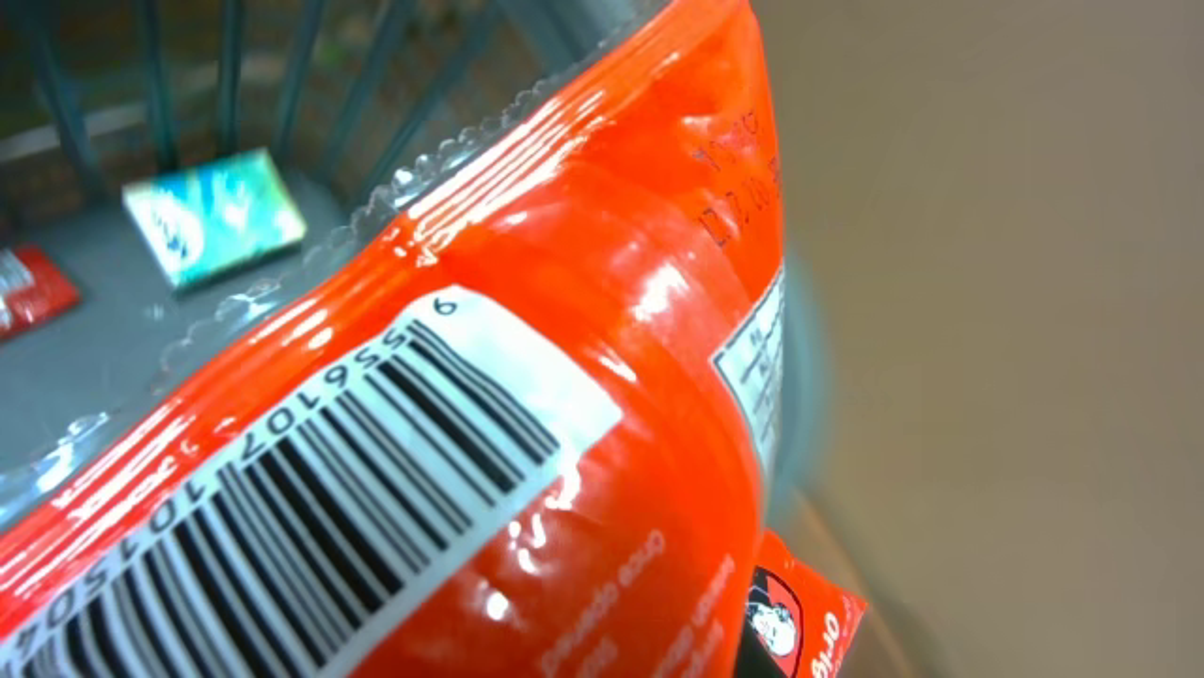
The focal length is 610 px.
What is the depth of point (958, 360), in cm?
46.2
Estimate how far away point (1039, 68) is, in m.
0.34
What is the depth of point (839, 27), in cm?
38.9
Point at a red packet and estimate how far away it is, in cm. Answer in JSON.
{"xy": [40, 294], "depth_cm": 30.3}
